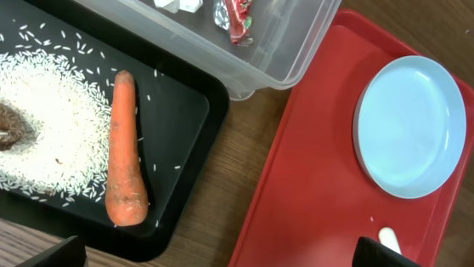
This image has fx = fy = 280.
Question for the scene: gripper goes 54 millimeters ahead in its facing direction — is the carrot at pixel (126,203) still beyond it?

yes

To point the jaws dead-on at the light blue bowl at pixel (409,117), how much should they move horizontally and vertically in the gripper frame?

right: 25.9 centimeters, down: 4.9 centimeters

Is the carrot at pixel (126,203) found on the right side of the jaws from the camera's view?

no

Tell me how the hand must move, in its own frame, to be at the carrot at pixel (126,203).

left: 8.5 centimeters, down: 7.6 centimeters, forward: 13.0 centimeters

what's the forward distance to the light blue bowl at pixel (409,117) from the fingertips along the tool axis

29.0 centimeters

